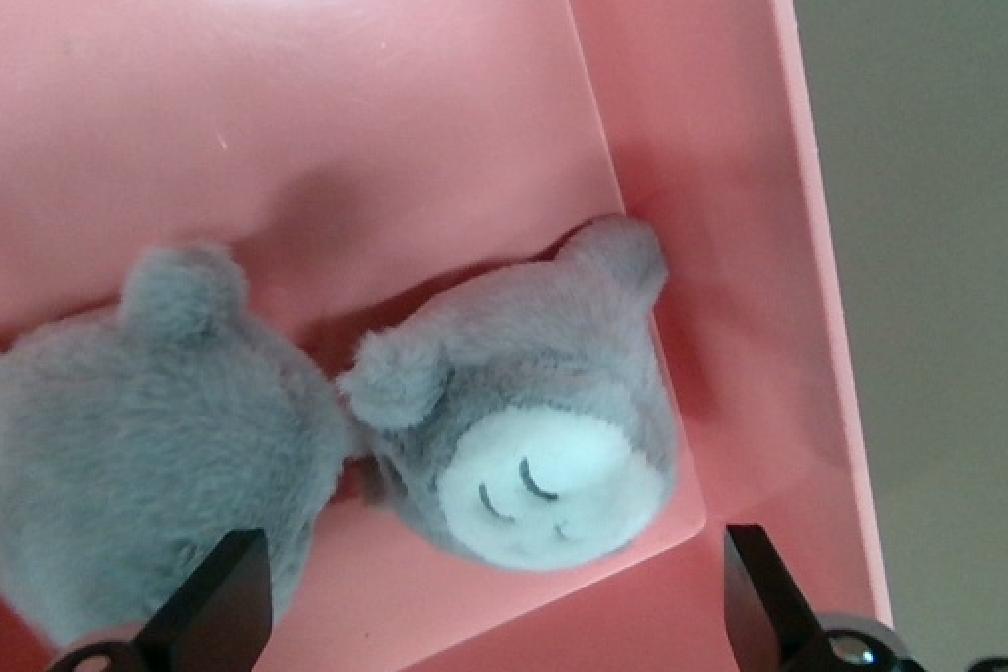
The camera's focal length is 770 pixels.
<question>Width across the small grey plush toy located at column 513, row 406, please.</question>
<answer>7.7 cm.</answer>
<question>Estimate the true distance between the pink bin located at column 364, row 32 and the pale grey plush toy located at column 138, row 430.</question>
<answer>11.2 cm.</answer>
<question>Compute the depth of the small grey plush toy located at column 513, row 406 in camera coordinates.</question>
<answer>17.1 cm.</answer>
